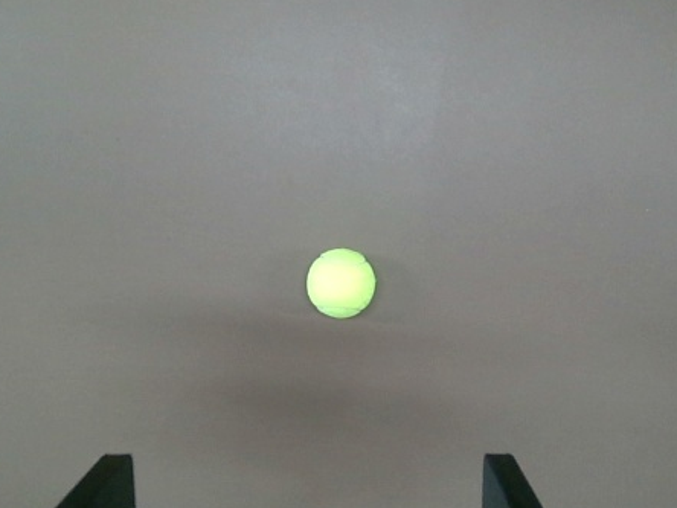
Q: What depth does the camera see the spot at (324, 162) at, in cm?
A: Around 58.8 centimetres
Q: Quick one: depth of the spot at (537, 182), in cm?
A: Around 58.2 centimetres
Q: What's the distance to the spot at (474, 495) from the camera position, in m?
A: Around 0.621 metres
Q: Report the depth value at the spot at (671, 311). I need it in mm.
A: Around 591 millimetres
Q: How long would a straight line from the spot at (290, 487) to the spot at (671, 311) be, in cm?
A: Around 43.2 centimetres
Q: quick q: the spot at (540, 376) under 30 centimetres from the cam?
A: No
